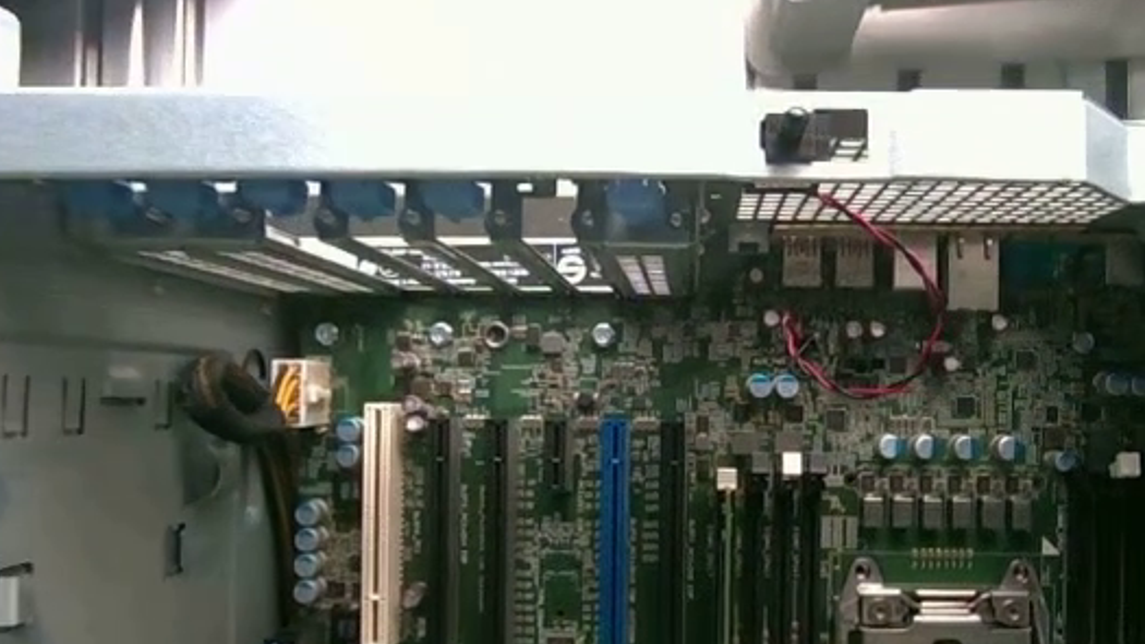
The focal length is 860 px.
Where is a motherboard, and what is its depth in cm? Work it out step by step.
Location: (583, 511)
Opposite edges: (300, 553), (1069, 520)
Apparent size = √((1069 - 300)² + (553 - 520)²) = 770 px
Physical size ≈ 27.6 cm
Depth = focal length × physical size / apparent size = 860 × 27.6 / 770 = 30.8 cm
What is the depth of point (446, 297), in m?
0.312
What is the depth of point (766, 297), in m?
0.309
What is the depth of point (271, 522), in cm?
31.0
